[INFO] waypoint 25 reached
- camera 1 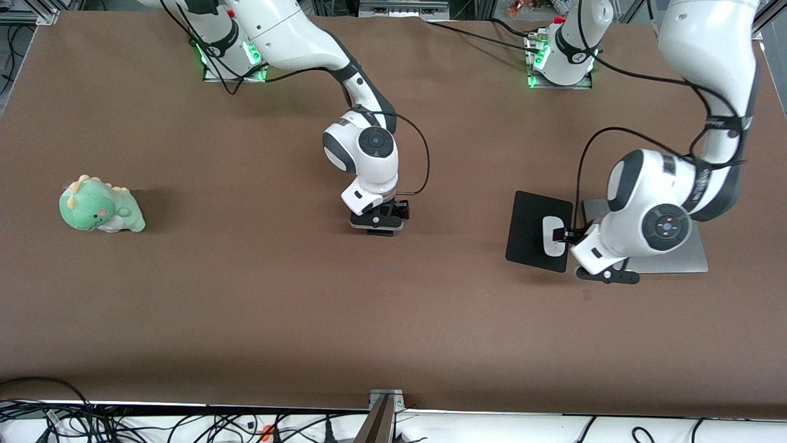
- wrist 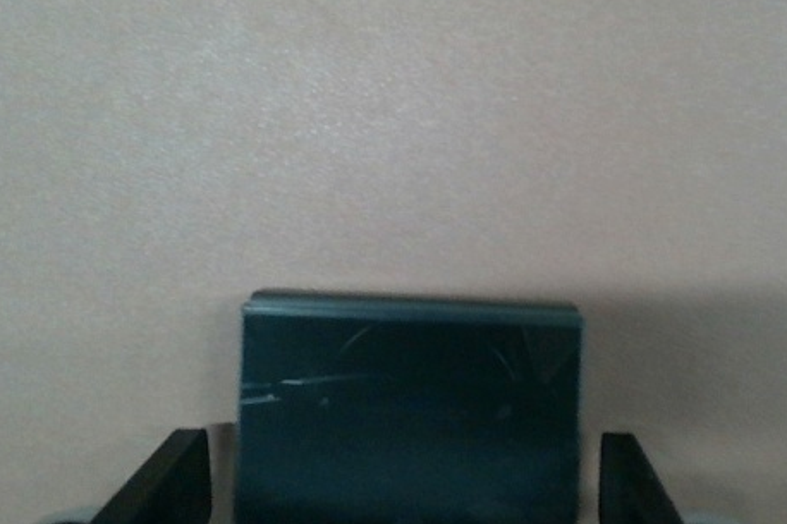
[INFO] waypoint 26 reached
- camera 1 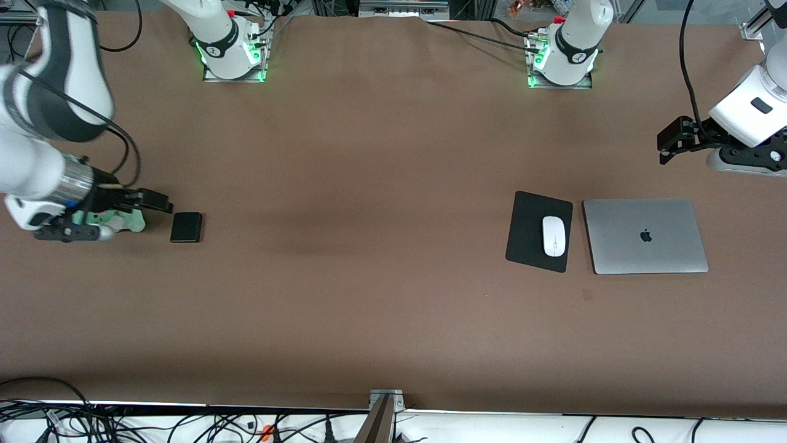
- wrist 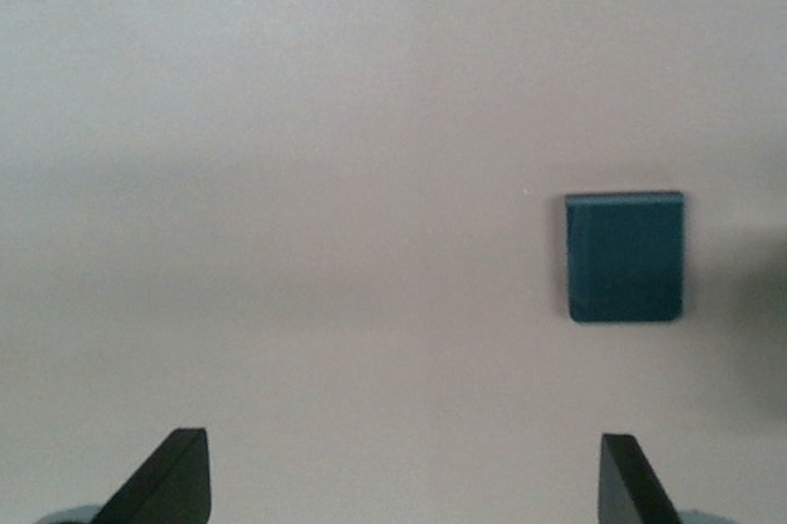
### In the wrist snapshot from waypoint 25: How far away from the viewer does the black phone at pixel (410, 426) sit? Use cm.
14.1 centimeters

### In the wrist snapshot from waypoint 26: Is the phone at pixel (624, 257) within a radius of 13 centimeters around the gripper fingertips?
no

